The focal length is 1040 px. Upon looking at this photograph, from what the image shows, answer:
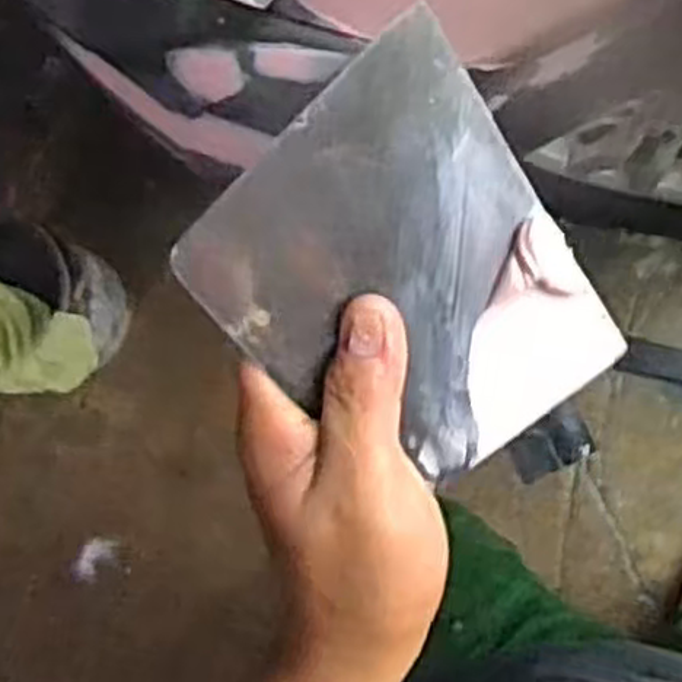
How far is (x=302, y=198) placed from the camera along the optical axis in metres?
0.29

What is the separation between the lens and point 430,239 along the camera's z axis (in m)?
0.31

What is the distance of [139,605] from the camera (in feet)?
5.63

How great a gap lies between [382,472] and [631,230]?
4.139 feet

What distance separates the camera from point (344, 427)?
0.30 m

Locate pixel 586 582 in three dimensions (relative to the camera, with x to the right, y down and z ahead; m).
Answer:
(0.350, 0.344, 1.458)

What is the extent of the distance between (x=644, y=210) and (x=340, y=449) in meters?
1.24

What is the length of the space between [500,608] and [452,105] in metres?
0.52

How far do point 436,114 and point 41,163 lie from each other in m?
1.48

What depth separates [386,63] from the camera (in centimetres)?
28.2

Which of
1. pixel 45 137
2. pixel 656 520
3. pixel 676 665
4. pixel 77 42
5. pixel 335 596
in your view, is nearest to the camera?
pixel 335 596

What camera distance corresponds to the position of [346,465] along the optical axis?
30.2cm

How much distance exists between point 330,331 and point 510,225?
6.5 cm

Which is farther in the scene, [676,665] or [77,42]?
[77,42]

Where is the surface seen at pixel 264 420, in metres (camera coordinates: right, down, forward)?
(-0.022, 0.024, 0.309)

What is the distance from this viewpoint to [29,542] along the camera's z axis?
1657 mm

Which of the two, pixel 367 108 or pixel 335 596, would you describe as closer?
pixel 367 108

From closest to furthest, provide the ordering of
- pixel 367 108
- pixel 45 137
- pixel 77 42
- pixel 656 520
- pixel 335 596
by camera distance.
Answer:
pixel 367 108 → pixel 335 596 → pixel 77 42 → pixel 656 520 → pixel 45 137

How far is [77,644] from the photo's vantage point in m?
1.72

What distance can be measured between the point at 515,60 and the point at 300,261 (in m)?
0.40

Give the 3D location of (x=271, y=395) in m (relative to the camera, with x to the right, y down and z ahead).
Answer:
(-0.020, 0.016, 0.309)

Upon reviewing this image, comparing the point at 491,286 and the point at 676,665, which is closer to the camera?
the point at 491,286

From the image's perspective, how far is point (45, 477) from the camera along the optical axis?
5.365 feet
